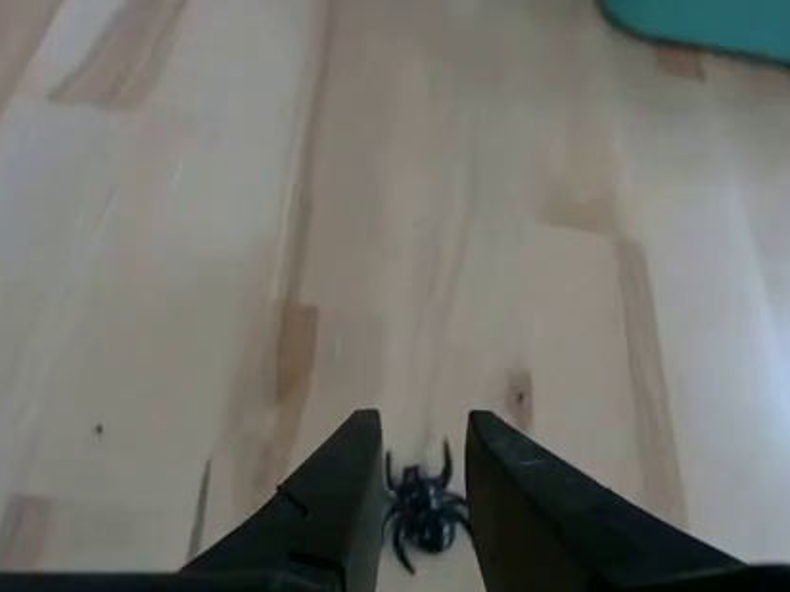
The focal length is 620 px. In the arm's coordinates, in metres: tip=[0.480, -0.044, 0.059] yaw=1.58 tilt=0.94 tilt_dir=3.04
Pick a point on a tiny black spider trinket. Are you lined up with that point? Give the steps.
Tiny black spider trinket: pixel (426, 508)
Going straight down, the gripper lands at: (383, 530)
Gap right in the image ≈ 0.010 m
Gap up in the image ≈ 0.006 m
Image right, in the arm's axes = (cos(yaw), sin(yaw)) = (cos(1.58), sin(1.58)) = (-0.009, 1.000)
Image up, in the arm's axes = (-sin(yaw), cos(yaw)) = (-1.000, -0.009)
Move = gap right × image right + gap up × image up = 0.010 × (-0.009, 1.000) + 0.006 × (-1.000, -0.009) = (-0.006, 0.010) m
Target = tip + move = (0.480, -0.044) + (-0.006, 0.010) = (0.474, -0.034) m
Distance to move = √((-0.006)² + 0.010²) = 0.012 m
Lined up (within 0.02 m)? 0.012 < 0.02, so yes
